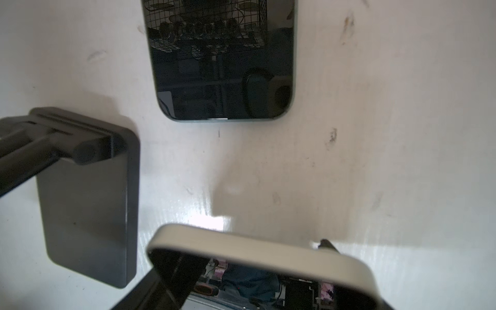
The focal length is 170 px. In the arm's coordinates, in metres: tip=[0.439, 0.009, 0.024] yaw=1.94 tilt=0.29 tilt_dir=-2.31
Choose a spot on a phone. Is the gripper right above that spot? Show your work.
Phone: pixel (223, 44)
Going straight down, the gripper lands at: (255, 233)
Offset right in the image ≈ -0.016 m
Offset up in the image ≈ 0.098 m
Image right, in the arm's axes = (cos(yaw), sin(yaw)) = (cos(1.94), sin(1.94)) = (-0.361, 0.933)
Image up, in the arm's axes = (-sin(yaw), cos(yaw)) = (-0.933, -0.361)
Move = offset right × image right + offset up × image up = -0.016 × (-0.361, 0.933) + 0.098 × (-0.933, -0.361) = (-0.086, -0.050) m
Target = tip + move = (0.439, 0.009) + (-0.086, -0.050) = (0.353, -0.041) m
Length of the move = √((-0.086)² + (-0.050)²) = 0.099 m
Lined up (within 0.02 m)? 0.099 ≥ 0.02, so no
